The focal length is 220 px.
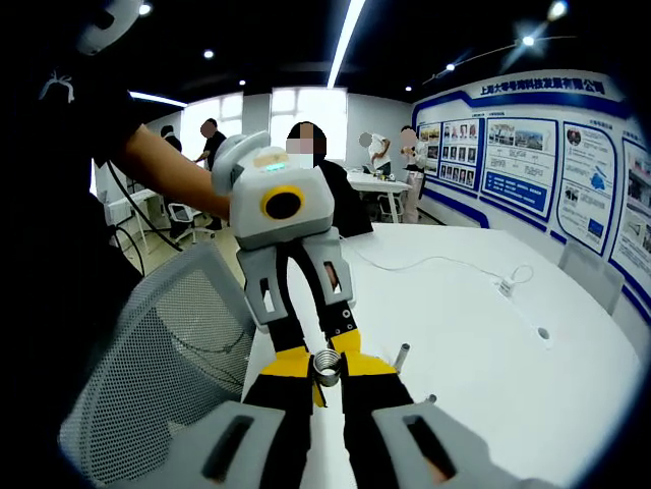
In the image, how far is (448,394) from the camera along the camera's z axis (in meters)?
0.216

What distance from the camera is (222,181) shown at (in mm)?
131

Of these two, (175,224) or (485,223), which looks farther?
(175,224)

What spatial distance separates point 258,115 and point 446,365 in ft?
16.433

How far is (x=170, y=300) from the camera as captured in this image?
0.725 ft

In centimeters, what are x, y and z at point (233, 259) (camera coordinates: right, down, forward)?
(-104.4, 7.5, 218.0)

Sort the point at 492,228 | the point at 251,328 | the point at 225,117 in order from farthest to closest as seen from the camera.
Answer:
the point at 225,117 > the point at 492,228 > the point at 251,328

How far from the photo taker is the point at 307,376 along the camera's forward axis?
77 mm

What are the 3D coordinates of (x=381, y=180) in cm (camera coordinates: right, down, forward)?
(62.4, -84.4, 238.5)

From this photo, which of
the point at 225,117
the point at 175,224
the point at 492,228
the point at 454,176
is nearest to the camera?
the point at 492,228

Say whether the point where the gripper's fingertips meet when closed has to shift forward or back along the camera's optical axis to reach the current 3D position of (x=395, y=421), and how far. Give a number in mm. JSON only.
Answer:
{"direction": "back", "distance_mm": 79}

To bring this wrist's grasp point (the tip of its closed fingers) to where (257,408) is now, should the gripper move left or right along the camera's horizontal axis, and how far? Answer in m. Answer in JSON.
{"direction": "left", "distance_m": 0.027}

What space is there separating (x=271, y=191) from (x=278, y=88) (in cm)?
503.4

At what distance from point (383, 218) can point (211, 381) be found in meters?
2.583

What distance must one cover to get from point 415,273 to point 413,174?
231.0cm

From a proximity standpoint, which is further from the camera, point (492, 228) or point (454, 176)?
point (454, 176)

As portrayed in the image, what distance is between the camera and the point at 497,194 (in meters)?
1.967

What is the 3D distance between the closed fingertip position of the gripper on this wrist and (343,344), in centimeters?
1.6

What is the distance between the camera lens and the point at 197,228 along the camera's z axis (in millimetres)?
2592

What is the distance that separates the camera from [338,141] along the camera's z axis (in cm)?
414.0

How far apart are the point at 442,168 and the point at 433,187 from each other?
474 millimetres

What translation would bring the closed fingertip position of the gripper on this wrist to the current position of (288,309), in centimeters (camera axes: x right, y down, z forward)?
(-3.3, -2.1, 2.3)

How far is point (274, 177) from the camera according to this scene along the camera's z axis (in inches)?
4.64

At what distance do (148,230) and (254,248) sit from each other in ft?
13.227

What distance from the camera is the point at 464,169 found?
2.573 metres

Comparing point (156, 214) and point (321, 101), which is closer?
point (156, 214)

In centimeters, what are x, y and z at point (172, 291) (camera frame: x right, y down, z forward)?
(-21.0, 5.3, 22.8)
